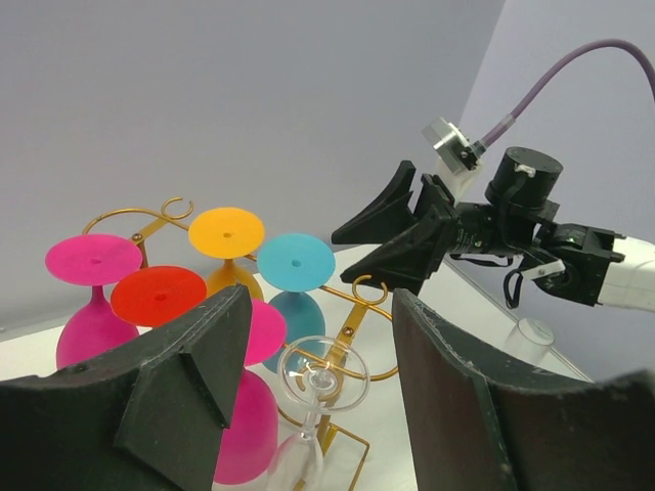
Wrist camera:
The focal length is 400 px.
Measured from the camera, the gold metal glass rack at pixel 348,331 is 13.6 inches away.
